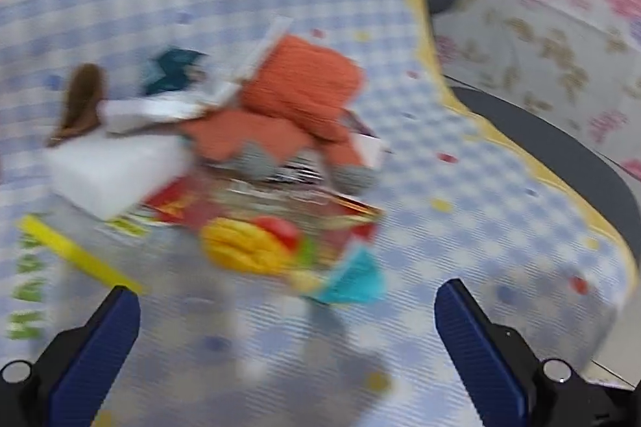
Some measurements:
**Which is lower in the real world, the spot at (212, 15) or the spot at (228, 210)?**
The spot at (228, 210).

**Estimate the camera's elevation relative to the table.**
Roughly 16.8 cm.

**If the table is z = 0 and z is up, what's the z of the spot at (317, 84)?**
Roughly 5.7 cm.

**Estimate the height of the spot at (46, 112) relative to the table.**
Roughly 2.8 cm.

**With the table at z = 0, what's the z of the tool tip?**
Roughly 5.9 cm.

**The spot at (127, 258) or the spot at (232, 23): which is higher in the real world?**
The spot at (232, 23).

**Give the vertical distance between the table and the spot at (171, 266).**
Roughly 0.0 cm.

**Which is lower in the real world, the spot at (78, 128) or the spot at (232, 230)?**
The spot at (232, 230).

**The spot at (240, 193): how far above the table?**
Roughly 2.4 cm.

